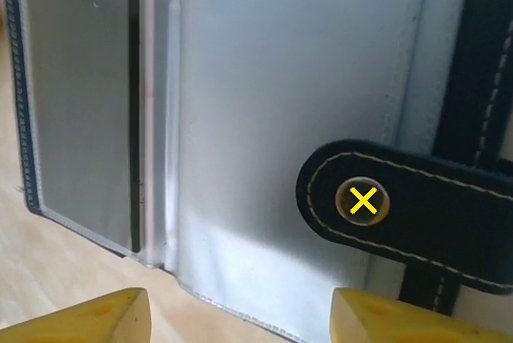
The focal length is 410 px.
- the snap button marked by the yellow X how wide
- 1.0 cm
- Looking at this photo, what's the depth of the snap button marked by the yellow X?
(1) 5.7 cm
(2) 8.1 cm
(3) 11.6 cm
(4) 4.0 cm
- (2) 8.1 cm
